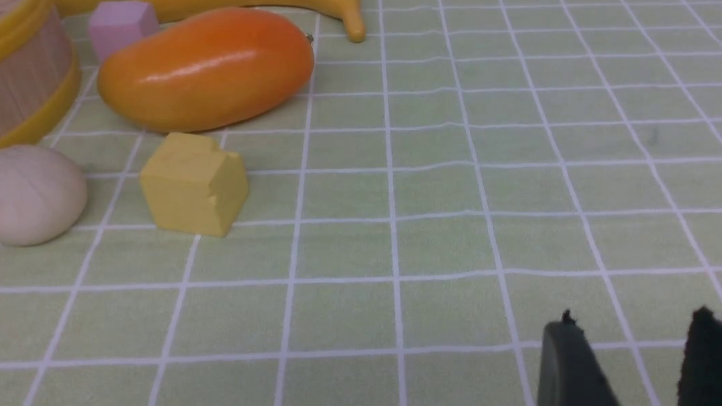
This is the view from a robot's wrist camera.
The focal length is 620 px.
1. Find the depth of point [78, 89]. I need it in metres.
Approximately 0.410 metres.
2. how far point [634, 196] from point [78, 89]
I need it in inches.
Approximately 13.5 inches.
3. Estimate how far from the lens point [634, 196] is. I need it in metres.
Approximately 0.318 metres.
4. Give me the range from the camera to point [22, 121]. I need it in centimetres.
Approximately 36.3 centimetres.
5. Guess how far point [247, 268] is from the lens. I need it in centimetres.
Approximately 29.3 centimetres.
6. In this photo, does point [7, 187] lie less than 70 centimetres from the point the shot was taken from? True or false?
True.
